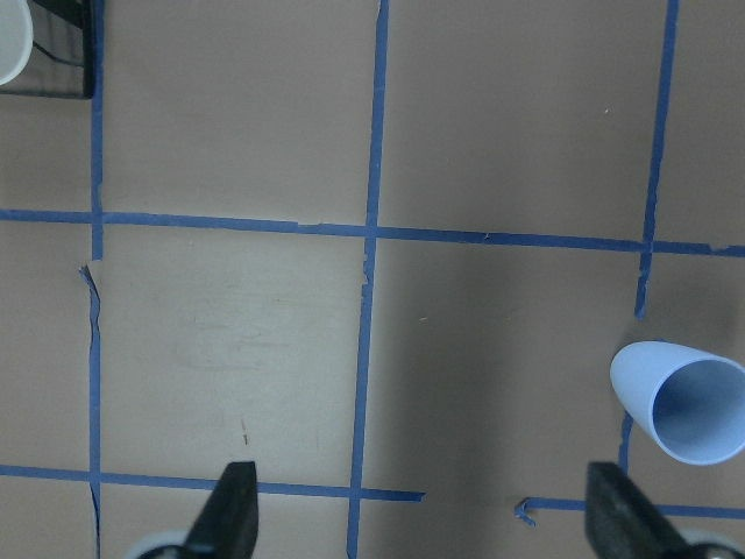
Could you estimate how far the cup seen at <681, 393> is from the camera?
45.9 cm
Relative to where the hand is now, is the cup seen at <681, 393> left or right?
Right
